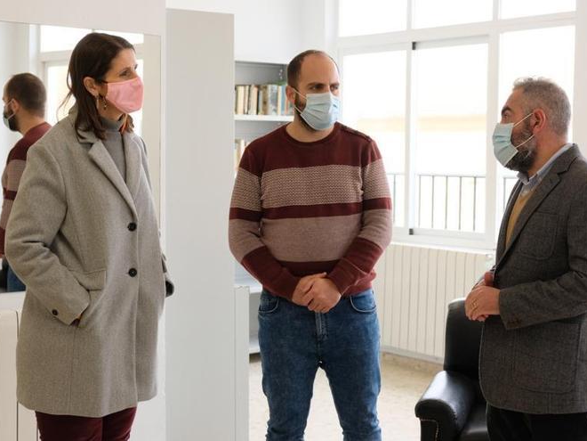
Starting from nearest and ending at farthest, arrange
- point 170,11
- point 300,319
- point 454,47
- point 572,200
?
point 572,200 → point 300,319 → point 170,11 → point 454,47

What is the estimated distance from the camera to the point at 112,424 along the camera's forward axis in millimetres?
2356

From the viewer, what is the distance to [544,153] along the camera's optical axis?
2401 mm

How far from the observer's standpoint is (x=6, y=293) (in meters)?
3.20

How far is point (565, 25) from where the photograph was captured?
5.29 m

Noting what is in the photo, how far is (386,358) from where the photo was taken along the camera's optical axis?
6205mm

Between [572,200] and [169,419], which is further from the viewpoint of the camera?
[169,419]

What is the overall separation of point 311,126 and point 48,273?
3.15 feet

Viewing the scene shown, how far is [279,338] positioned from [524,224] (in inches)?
32.8

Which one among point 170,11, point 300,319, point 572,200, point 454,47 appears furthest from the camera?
point 454,47

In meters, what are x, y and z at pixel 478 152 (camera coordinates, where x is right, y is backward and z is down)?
(1.25, -5.96, -0.46)

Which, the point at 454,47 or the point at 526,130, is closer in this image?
the point at 526,130

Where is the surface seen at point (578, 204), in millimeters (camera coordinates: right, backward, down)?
(720, -2217, -40)

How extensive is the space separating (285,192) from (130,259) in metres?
0.59

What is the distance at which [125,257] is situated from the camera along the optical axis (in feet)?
7.57

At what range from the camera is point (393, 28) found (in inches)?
254

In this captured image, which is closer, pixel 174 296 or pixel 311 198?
pixel 311 198

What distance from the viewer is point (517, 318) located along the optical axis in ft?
7.51

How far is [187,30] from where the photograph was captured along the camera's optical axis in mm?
3490

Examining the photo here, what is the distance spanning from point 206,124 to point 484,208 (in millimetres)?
2872

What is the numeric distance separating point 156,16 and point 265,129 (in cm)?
336

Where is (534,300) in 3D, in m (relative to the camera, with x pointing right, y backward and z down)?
(0.62, -2.25, 0.20)

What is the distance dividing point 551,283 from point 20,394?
139cm
